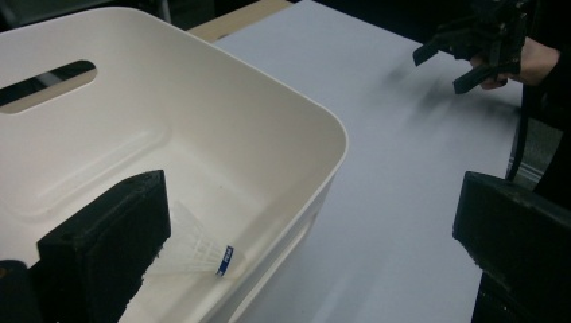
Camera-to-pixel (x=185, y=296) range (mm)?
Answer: 244
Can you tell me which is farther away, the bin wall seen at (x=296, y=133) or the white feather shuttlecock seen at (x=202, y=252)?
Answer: white feather shuttlecock
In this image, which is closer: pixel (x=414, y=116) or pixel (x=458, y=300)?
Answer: pixel (x=458, y=300)
